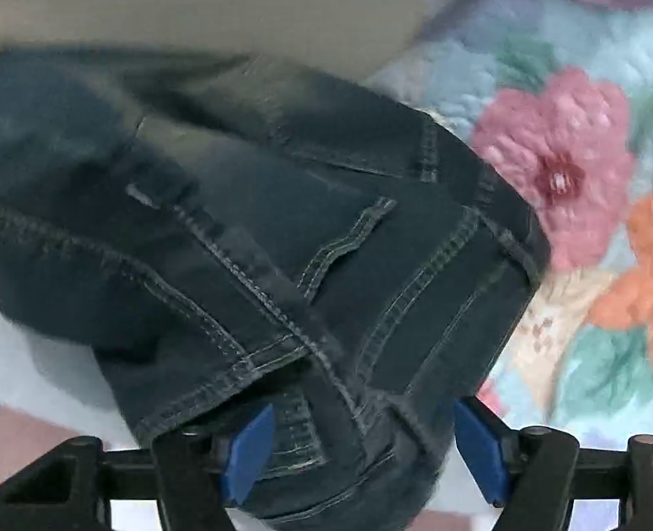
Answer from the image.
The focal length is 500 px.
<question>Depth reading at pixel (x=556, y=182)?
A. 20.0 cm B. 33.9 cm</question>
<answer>B</answer>
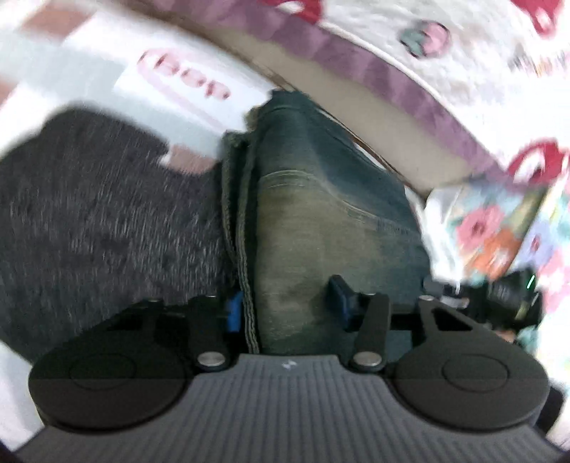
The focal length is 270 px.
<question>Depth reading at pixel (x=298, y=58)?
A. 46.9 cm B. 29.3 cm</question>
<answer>B</answer>
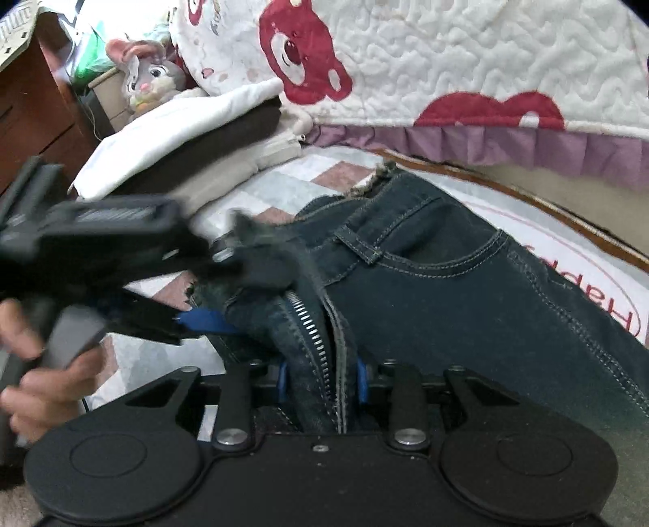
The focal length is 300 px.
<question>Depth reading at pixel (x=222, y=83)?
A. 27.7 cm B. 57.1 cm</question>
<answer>B</answer>
